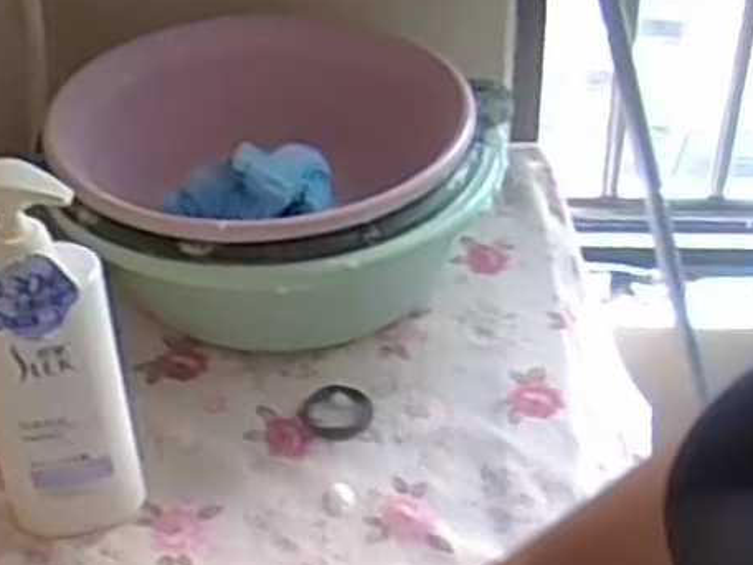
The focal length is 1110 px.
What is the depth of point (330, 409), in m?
0.875
